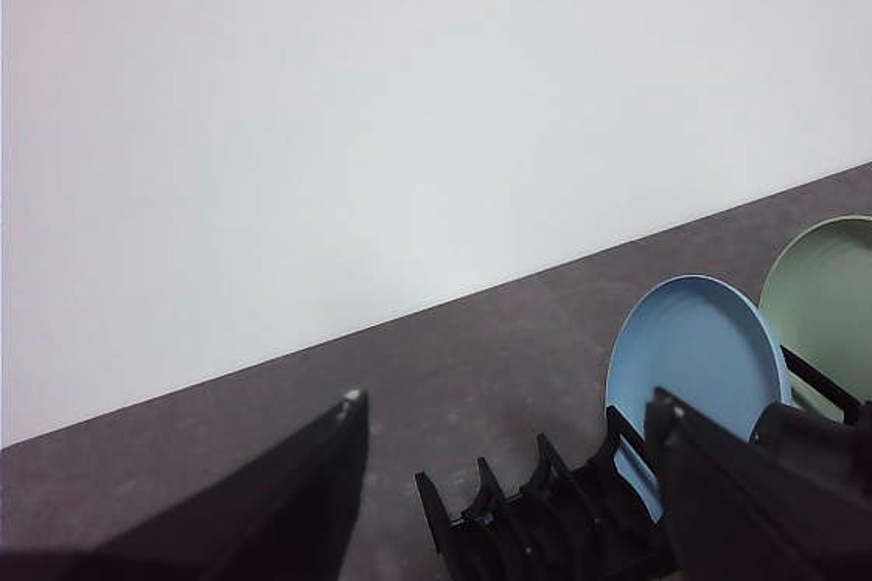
Relative to the jaws and in their own frame, the rack at pixel (529, 552) is 1.5 centimeters right, 30.6 centimeters down and 30.3 centimeters forward.
